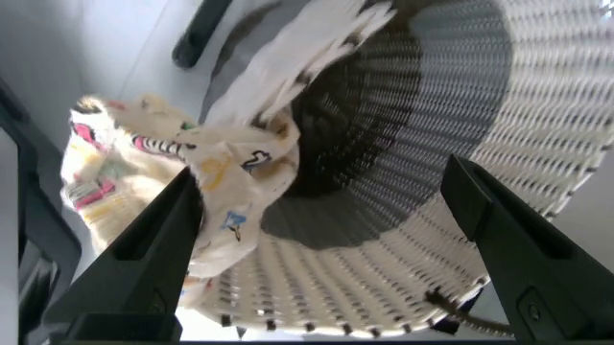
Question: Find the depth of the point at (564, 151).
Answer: about 0.370 m

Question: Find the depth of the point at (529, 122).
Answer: about 0.413 m

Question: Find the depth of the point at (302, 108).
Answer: about 0.673 m

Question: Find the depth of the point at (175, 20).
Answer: about 0.531 m

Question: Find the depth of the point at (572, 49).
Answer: about 0.369 m

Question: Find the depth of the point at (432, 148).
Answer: about 0.520 m

